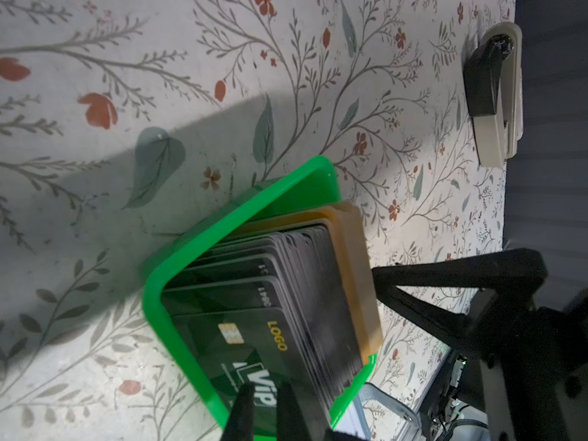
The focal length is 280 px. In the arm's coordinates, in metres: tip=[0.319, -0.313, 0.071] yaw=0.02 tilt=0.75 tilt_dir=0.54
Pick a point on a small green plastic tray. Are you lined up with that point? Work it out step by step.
Small green plastic tray: pixel (307, 187)
Going straight down, the gripper lands at: (202, 351)
Gap right in the image ≈ 0.043 m
Gap up in the image ≈ 0.067 m
Image right, in the arm's axes = (cos(yaw), sin(yaw)) = (cos(0.02), sin(0.02)) = (1.000, 0.020)
Image up, in the arm's axes = (-sin(yaw), cos(yaw)) = (-0.020, 1.000)
Move = gap right × image right + gap up × image up = 0.043 × (1.000, 0.020) + 0.067 × (-0.020, 1.000) = (0.042, 0.068) m
New position = tip + move = (0.319, -0.313) + (0.042, 0.068) = (0.361, -0.245) m
Distance to move = √(0.042² + 0.068²) = 0.080 m
Lined up (within 0.02 m)? 0.080 ≥ 0.02, so no
